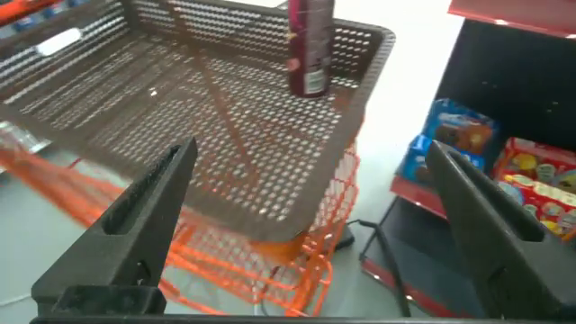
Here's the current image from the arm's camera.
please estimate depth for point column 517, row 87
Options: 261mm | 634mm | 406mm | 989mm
634mm
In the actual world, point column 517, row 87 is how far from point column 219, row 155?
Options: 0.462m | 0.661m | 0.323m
0.661m
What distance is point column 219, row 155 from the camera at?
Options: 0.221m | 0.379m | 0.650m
0.379m
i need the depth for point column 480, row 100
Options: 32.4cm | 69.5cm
69.5cm
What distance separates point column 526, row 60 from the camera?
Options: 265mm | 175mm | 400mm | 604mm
604mm
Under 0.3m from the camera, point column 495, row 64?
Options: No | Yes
No
